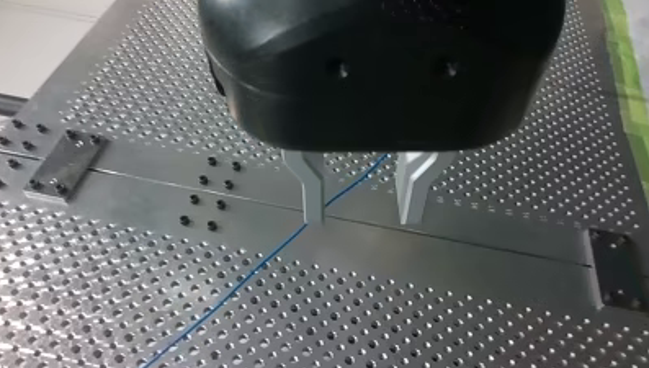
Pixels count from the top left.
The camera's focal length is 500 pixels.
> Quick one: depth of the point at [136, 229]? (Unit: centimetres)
About 52.3cm from the camera.
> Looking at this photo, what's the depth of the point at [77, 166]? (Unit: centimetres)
56.7cm from the camera.
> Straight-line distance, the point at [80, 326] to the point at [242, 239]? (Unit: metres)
Best guess: 0.170m.
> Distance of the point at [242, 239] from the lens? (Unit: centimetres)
The camera is 52.6cm from the point at [242, 239].
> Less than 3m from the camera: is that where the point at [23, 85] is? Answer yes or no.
yes
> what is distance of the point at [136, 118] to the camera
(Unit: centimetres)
Roughly 63.1cm from the viewpoint.
